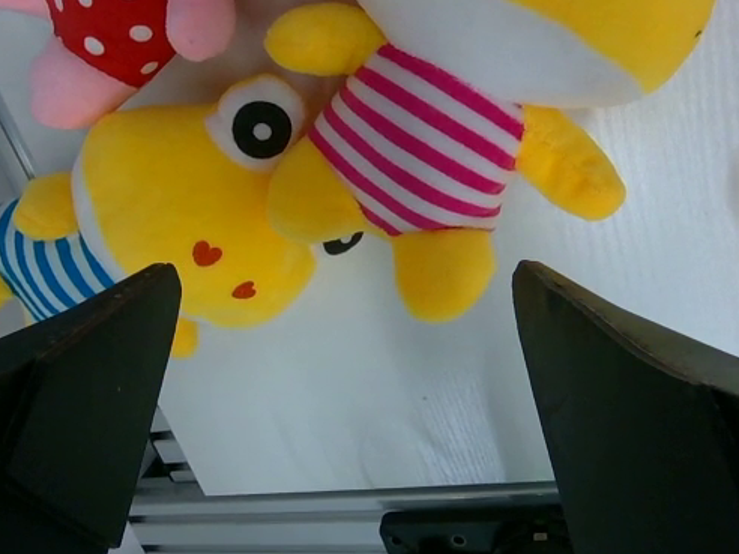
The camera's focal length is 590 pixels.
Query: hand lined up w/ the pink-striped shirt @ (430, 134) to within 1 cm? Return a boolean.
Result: false
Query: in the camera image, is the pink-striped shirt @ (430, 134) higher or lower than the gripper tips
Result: higher
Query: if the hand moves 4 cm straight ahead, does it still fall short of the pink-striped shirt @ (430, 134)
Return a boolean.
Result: true
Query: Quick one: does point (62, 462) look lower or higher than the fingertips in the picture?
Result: lower
